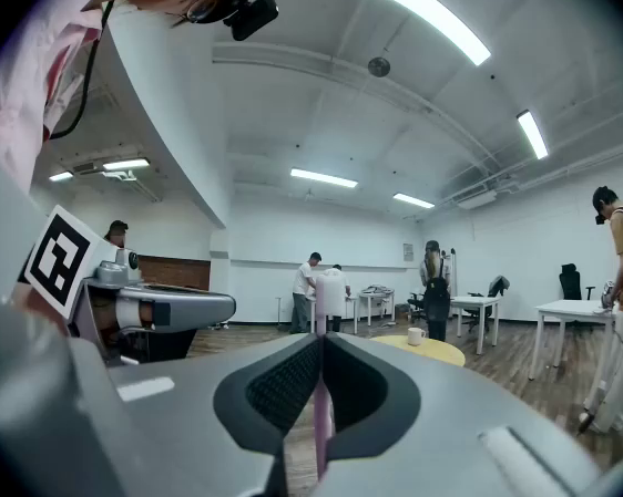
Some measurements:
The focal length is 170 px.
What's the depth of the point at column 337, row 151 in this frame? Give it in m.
2.762 metres

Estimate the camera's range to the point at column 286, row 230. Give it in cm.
383.9 centimetres

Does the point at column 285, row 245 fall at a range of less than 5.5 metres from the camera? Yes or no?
yes

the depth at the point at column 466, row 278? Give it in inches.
124.3 inches

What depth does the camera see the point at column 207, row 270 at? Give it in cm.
335.0 centimetres

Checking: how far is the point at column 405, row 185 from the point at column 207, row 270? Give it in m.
4.910 metres

